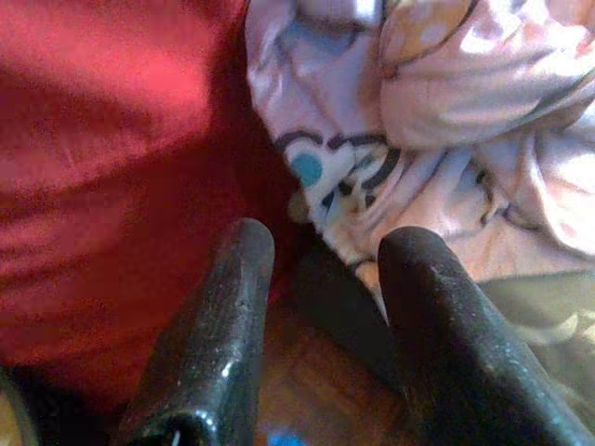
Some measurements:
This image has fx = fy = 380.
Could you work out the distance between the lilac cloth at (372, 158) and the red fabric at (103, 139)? 16.9 centimeters
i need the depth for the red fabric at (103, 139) 19.4 centimeters
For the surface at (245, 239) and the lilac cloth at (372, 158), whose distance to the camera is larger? the lilac cloth at (372, 158)
